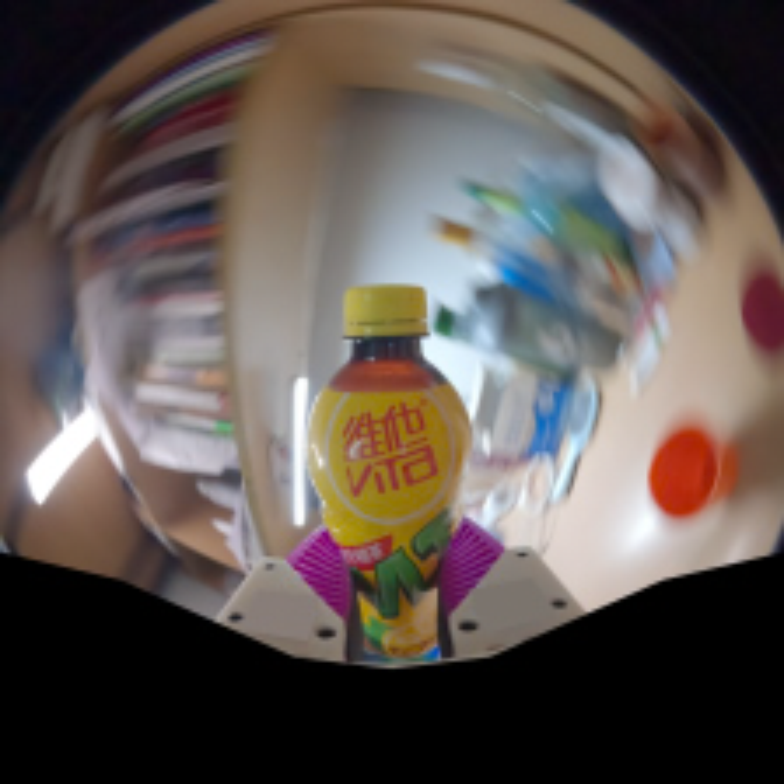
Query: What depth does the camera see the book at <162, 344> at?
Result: 13.4 inches
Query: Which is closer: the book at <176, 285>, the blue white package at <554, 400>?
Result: the book
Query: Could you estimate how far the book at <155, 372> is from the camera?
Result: 14.0 inches
